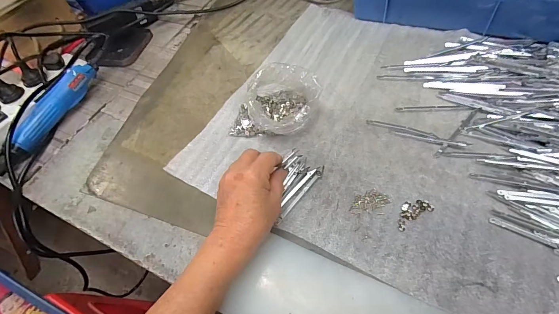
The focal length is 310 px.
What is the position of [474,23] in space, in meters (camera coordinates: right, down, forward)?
(0.288, -0.197, 0.463)

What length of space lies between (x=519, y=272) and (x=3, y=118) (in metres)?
0.688

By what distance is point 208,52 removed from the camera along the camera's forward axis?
0.547 metres

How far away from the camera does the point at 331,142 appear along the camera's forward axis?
41.1 centimetres

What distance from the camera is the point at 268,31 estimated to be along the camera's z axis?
0.554 metres

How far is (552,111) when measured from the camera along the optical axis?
357 millimetres

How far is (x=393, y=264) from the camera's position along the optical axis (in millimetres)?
317

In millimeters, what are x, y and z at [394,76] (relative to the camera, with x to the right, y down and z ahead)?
(167, -118, 456)

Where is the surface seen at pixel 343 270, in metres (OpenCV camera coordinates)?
(0.063, 0.114, 0.314)

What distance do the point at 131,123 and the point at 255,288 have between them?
1.045 feet

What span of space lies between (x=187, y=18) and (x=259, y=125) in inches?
13.68

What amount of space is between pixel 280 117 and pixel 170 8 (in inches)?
15.37

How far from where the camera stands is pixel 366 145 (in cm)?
40.0

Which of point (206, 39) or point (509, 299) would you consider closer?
point (509, 299)

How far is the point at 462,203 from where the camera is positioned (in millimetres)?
342

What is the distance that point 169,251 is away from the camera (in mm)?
359

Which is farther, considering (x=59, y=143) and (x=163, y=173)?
(x=59, y=143)

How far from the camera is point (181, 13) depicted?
616mm

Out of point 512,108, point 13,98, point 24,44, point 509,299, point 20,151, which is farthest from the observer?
point 24,44

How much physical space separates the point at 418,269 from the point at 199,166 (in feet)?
0.922

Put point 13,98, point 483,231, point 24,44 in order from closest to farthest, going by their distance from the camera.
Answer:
1. point 483,231
2. point 13,98
3. point 24,44

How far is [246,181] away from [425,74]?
1.027 ft

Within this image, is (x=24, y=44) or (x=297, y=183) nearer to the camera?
(x=297, y=183)
